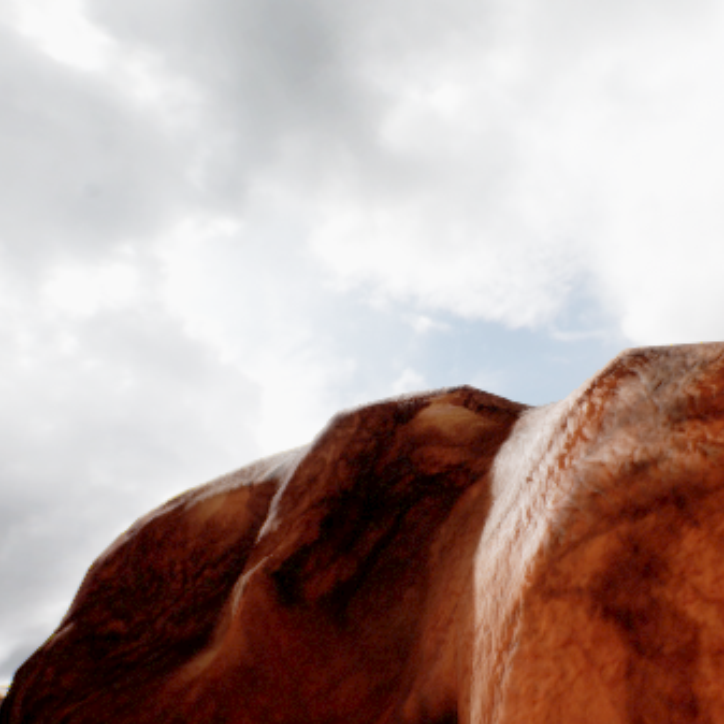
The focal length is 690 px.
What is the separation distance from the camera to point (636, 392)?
15.2 ft

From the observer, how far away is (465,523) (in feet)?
20.8

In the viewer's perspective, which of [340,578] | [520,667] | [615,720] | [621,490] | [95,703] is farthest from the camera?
[95,703]

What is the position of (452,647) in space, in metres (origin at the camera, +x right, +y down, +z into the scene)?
(0.71, 2.20, 5.12)

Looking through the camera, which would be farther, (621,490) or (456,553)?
(456,553)

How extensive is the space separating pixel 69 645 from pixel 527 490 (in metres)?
9.56

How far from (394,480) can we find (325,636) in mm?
1919

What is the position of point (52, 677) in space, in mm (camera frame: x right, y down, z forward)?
(-4609, 4901, 11274)

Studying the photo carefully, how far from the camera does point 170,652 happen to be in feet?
31.4

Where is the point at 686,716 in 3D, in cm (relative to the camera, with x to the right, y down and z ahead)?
(141, 155, 275)

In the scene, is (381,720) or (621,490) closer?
(621,490)

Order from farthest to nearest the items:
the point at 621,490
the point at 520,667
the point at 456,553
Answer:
the point at 456,553 → the point at 621,490 → the point at 520,667

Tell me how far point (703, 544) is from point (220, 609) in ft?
25.0

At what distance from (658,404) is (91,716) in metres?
8.24

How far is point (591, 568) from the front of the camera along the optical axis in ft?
11.7

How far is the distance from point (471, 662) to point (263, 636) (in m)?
3.22

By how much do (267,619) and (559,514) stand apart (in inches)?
163

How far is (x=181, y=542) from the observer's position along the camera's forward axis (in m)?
11.8

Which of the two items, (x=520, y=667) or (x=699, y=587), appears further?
(x=520, y=667)

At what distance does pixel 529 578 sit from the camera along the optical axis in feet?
12.7

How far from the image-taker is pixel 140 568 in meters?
12.5

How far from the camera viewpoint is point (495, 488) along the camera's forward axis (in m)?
6.11

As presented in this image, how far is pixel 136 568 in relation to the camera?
12598 mm
